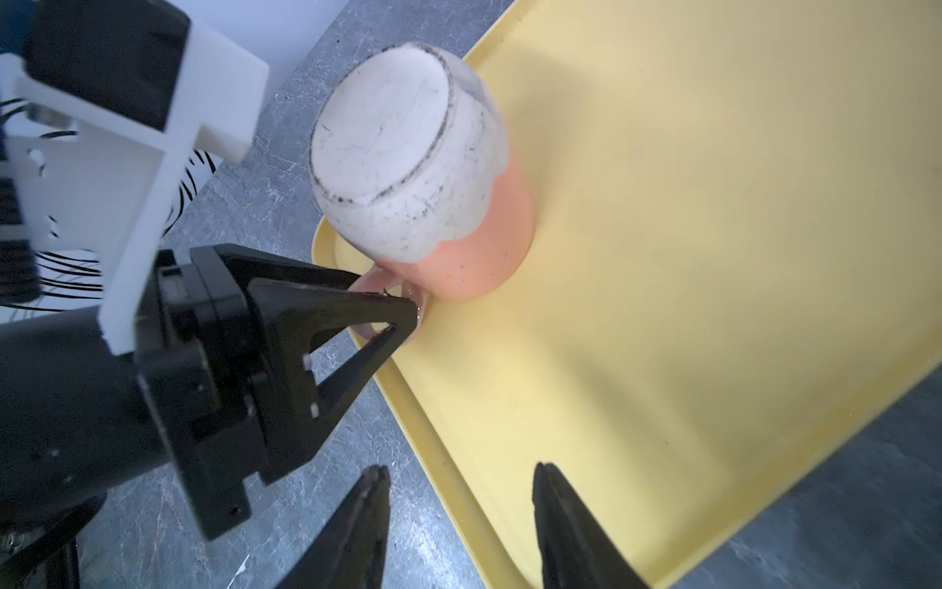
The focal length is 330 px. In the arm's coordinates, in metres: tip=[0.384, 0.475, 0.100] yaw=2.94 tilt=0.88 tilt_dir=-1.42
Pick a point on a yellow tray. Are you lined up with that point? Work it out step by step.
Yellow tray: at (714, 255)
Spot straight below the gripper: (518, 454)
Error right in the image: about 0.099 m
Error up in the image: about 0.083 m
Image right, in the arm's axes = (cos(yaw), sin(yaw)) = (cos(2.94), sin(2.94)) = (-0.980, 0.200)
Image up, in the arm's axes = (-sin(yaw), cos(yaw)) = (-0.200, -0.980)
Move = error right * image right + error up * image up = 0.099 * (-0.980, 0.200) + 0.083 * (-0.200, -0.980) = (-0.114, -0.062) m
Goal = tip + move = (0.384, 0.475) + (-0.114, -0.062) = (0.270, 0.413) m
Distance to move = sqrt((-0.114)^2 + (-0.062)^2) = 0.130 m
Lined up (within 0.02 m)? 0.130 >= 0.02, so no
